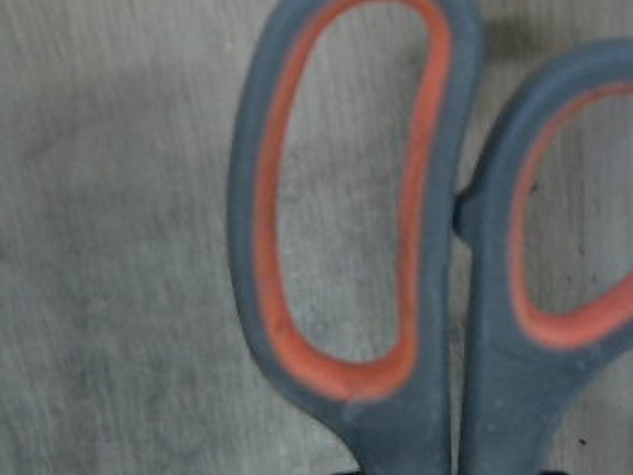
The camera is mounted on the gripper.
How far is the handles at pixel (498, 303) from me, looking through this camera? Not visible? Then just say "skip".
0.132m
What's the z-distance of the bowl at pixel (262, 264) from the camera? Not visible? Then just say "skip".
skip
